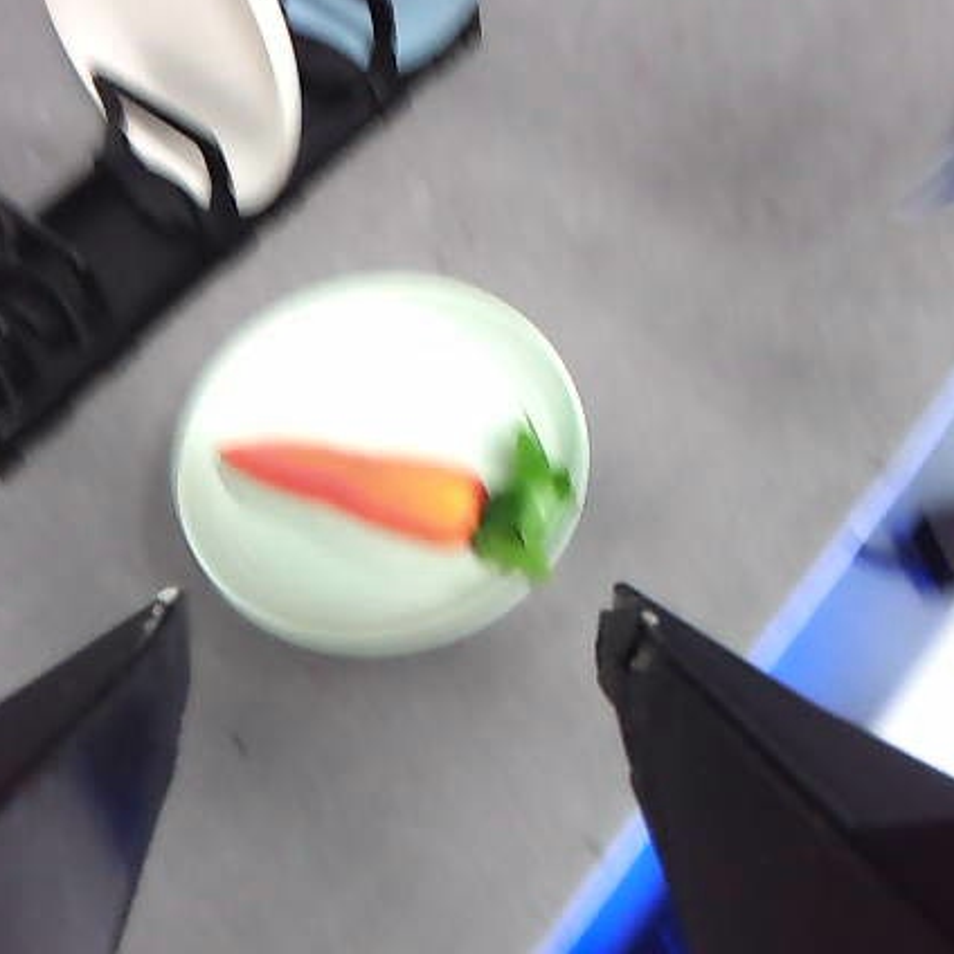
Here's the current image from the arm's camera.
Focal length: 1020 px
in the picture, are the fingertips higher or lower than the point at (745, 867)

Higher.

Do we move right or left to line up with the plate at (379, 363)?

Left.

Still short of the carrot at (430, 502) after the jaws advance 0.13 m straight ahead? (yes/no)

Yes.

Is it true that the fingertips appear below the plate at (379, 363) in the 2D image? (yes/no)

Yes.

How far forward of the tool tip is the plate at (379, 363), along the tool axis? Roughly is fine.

16 in.

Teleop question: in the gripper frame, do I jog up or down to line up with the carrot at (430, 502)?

Down.

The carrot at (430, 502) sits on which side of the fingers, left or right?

Right.

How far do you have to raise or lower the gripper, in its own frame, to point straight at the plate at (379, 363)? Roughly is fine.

4 in down.

